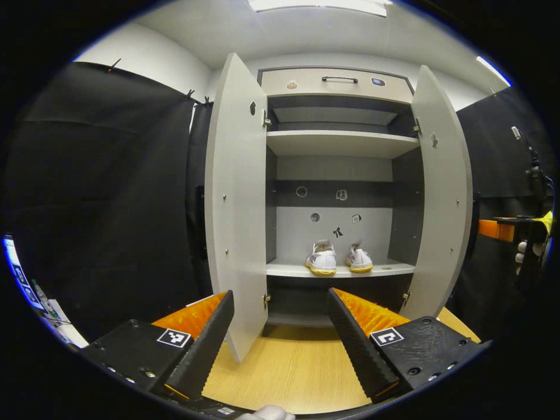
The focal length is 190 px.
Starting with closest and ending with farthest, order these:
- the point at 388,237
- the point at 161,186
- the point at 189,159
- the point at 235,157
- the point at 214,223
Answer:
1. the point at 214,223
2. the point at 235,157
3. the point at 388,237
4. the point at 161,186
5. the point at 189,159

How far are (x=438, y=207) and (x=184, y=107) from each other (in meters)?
1.256

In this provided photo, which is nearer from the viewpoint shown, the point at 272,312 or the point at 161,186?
the point at 272,312

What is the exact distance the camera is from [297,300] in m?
0.598

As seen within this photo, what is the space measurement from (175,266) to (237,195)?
82.1cm

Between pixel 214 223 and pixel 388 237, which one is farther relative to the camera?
pixel 388 237

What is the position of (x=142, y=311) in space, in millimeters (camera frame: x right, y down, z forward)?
(-709, 580, 615)

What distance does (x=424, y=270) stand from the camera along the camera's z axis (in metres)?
0.359

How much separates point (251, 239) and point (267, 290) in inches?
9.35

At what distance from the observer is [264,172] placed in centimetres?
46.8

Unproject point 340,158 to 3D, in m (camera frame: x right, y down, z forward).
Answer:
(0.242, -0.232, 0.690)

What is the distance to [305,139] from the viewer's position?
1.642 feet

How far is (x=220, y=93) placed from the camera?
0.232 m

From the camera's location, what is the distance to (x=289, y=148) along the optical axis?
604 millimetres

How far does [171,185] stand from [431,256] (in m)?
1.112

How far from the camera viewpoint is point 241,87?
0.953ft

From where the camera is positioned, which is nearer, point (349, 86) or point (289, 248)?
point (349, 86)

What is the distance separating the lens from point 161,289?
2.469ft

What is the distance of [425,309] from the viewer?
0.297 m

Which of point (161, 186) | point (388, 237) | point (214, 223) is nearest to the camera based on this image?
point (214, 223)

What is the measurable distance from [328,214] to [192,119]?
100.0 centimetres

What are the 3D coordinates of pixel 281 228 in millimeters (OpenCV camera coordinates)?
(6, 84, 742)

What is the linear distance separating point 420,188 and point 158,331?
0.629 m
